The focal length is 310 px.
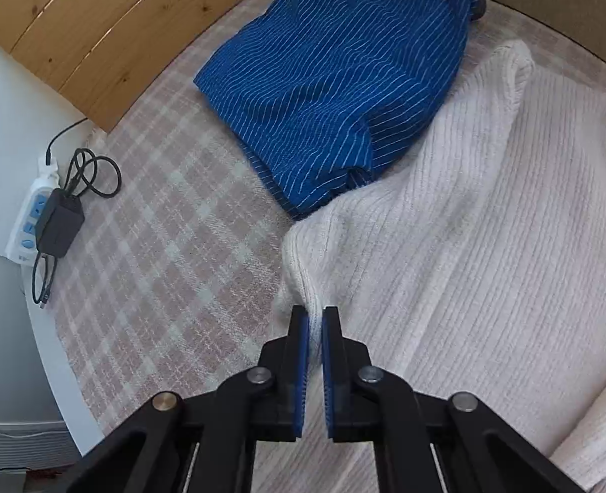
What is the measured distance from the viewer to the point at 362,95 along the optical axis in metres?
0.169

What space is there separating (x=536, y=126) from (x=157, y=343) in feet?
0.978

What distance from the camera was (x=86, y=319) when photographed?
0.242 metres

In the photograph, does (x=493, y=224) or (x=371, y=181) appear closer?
(x=493, y=224)

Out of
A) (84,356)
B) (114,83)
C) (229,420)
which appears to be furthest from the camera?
(114,83)

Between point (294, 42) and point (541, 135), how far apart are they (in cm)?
19.9

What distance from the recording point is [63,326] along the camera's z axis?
25.7 cm

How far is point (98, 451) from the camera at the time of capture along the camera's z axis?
0.046 metres

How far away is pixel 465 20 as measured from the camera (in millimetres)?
153

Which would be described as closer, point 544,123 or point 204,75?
point 544,123

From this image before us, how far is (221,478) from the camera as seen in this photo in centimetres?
4.3

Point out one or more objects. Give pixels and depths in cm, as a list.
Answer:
- folded blue striped garment [339,91]: 18.2 cm
- sweater [514,226]: 13.5 cm

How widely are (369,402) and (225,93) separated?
23.9 cm

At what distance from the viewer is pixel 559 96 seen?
13.7cm

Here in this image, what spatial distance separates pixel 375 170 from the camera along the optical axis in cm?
16.7

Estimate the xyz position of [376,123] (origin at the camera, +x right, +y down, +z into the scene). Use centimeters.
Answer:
(4.2, -7.1, 16.4)

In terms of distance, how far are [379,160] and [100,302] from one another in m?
0.263

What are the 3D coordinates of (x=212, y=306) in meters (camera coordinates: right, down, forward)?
(-0.059, 0.040, 0.194)
